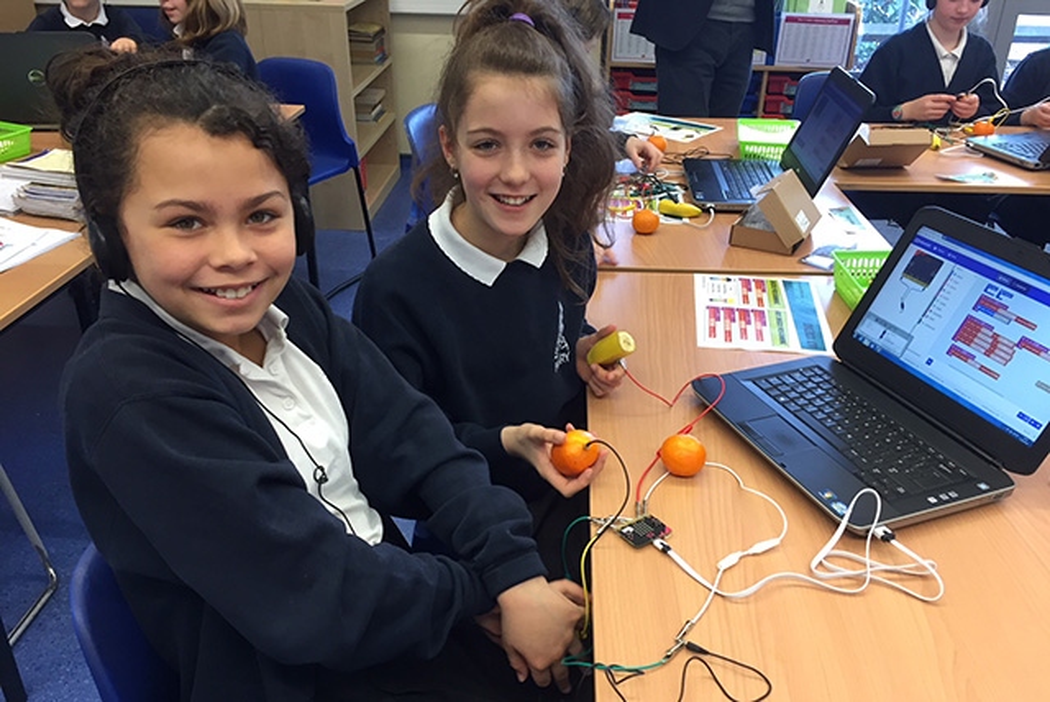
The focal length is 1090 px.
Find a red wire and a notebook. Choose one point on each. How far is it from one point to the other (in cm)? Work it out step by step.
Red wire: pixel (671, 404), depth ~ 112.4 cm
Notebook: pixel (796, 154), depth ~ 175.4 cm
Difference in the image plane ~ 46.8 cm
Depth difference = 175.4 - 112.4 = 63.0 cm
Total distance = sqrt(difference in the image plane**2 + depth difference**2) = sqrt(46.8**2 + 63.0**2) = 78.5 cm
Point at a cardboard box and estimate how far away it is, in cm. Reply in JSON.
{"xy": [885, 146], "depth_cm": 185.5}
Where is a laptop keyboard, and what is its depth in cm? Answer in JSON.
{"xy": [863, 435], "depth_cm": 102.6}
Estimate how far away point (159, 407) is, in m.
0.822
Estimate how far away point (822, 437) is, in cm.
103.0
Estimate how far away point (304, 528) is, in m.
0.863
